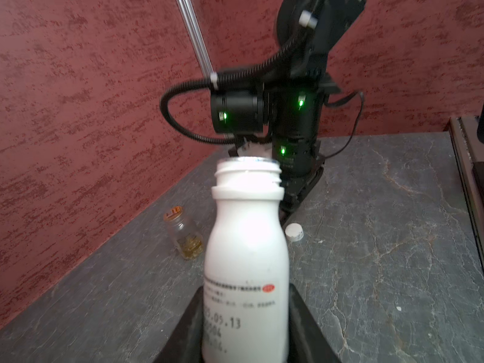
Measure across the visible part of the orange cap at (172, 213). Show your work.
Physical size ≈ 3.7 cm
Opposite edges: (164, 219), (182, 207)
Apparent size = √((182 − 164)² + (219 − 207)²) = 22 px
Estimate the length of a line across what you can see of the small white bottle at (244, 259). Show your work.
Physical size ≈ 3.1 cm
Opposite edges: (204, 259), (289, 260)
Apparent size = √((289 − 204)² + (260 − 259)²) = 85 px
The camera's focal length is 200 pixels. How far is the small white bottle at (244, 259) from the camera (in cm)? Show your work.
Distance = focal length × physical size / apparent size = 200 × 3.1 / 85 = 7.3 cm
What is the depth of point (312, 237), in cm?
35.7
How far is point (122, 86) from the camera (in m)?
0.58
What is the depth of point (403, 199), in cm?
36.3
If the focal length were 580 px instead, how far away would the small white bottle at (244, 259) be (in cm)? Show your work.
Distance = focal length × physical size / apparent size = 580 × 3.1 / 85 = 21.2 cm
